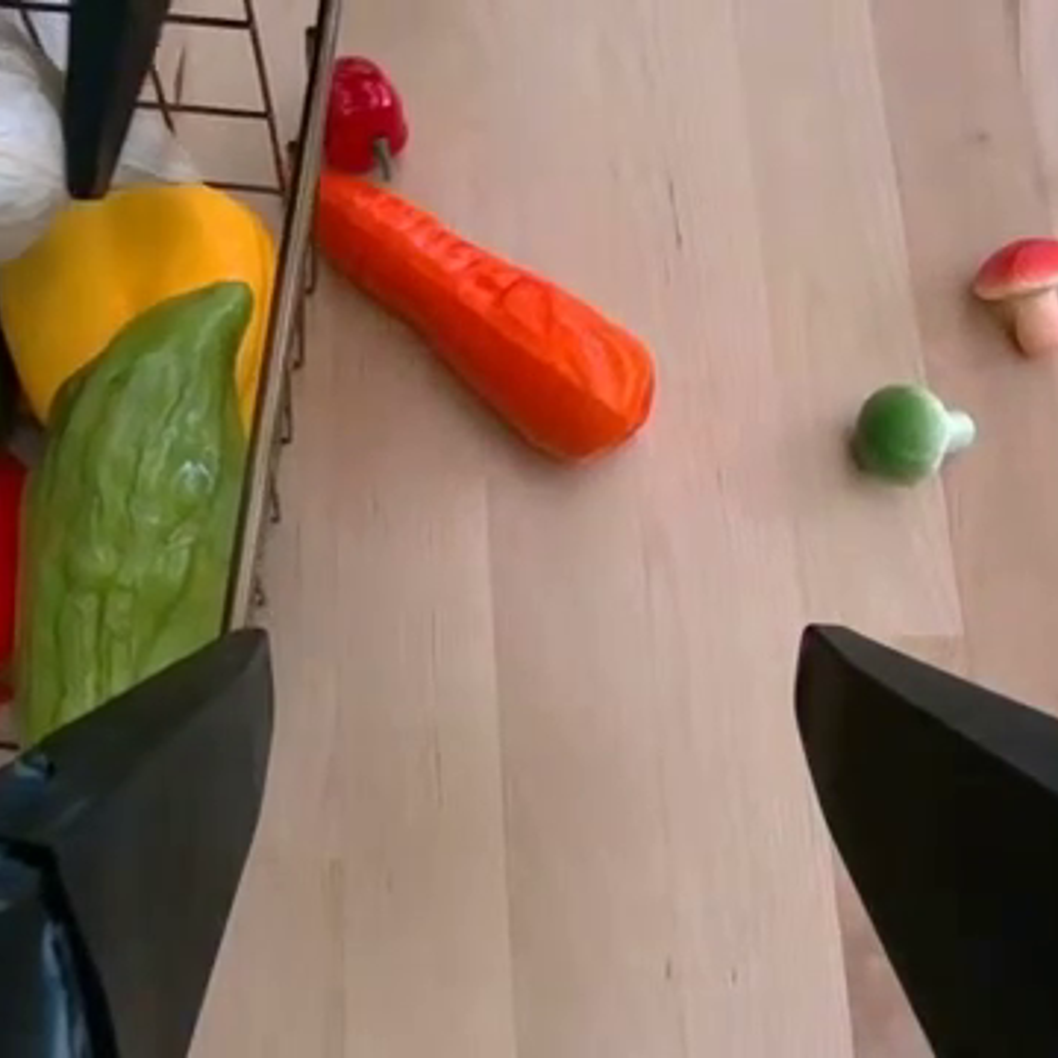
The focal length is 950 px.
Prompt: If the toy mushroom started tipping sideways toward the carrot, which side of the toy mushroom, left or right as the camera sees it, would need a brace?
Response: left

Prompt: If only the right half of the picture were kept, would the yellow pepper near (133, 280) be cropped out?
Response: yes

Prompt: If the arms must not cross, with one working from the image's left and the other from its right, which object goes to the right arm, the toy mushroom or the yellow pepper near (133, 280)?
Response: the toy mushroom

